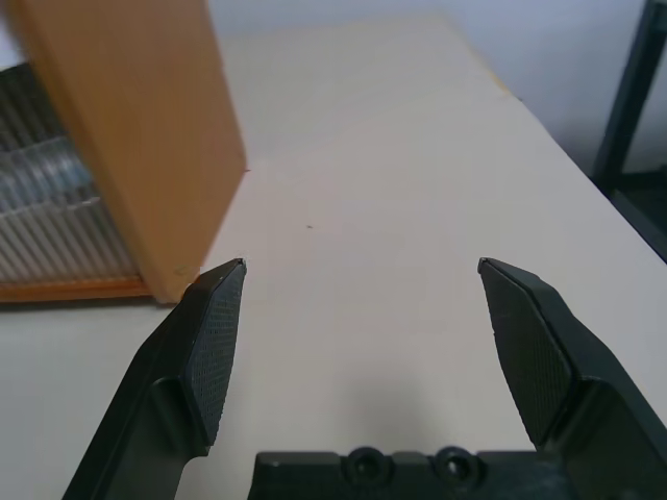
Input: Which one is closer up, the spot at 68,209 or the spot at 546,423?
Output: The spot at 546,423
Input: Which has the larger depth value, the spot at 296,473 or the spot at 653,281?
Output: The spot at 653,281
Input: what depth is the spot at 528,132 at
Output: About 13.2 inches
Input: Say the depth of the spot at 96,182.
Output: About 7.3 inches
